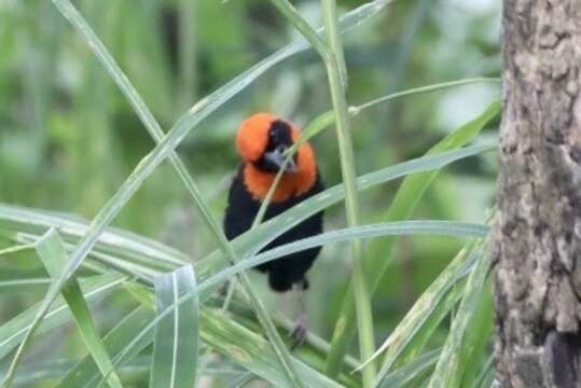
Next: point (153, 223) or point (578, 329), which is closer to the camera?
Point (578, 329)
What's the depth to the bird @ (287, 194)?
126 cm
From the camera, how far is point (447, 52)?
142 cm
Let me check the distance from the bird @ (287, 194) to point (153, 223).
14 cm
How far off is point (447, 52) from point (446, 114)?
4 cm
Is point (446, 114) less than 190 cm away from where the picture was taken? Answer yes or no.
Yes
